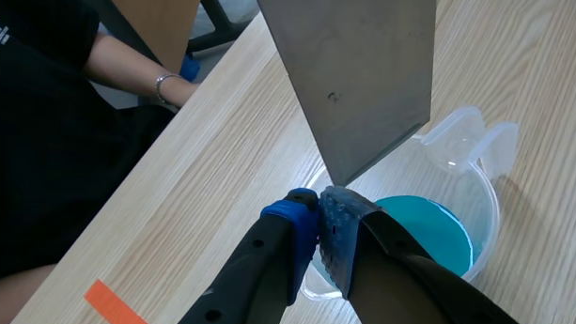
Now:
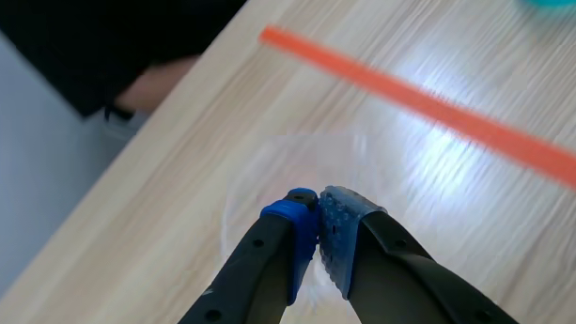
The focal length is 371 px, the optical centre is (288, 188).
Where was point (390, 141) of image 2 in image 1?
out of view
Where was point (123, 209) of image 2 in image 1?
out of view
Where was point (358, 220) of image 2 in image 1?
on the gripper
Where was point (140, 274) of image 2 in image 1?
out of view
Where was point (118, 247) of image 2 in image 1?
out of view
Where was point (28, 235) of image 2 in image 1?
out of view
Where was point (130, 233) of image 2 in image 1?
out of view
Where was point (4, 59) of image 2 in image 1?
out of view
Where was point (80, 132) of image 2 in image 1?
out of view
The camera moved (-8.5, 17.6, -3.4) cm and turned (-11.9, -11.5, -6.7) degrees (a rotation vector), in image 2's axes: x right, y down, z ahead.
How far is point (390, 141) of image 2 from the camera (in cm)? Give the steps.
Same point in image 1: out of view, so can't triangulate
Estimated depth ~ 28.2 cm
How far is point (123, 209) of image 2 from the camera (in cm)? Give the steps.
Same point in image 1: out of view, so can't triangulate
Estimated depth ~ 40.4 cm
